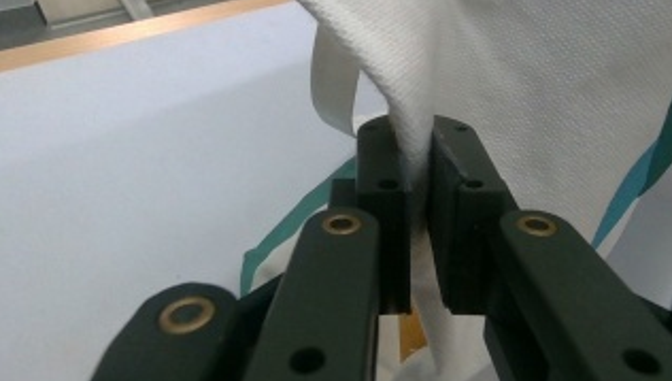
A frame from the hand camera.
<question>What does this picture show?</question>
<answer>A black robot gripper is pinching a piece of pale woven fabric above a light-coloured surface.</answer>
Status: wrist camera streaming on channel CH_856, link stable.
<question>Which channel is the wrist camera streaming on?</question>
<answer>Channel CH_856</answer>
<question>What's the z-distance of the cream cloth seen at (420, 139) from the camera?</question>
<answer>I'd estimate 3.9 inches.</answer>
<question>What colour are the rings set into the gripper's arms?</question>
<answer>The rings are a brassy gold colour.</answer>
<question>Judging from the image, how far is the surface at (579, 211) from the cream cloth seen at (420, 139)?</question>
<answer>roughly 3.3 inches</answer>
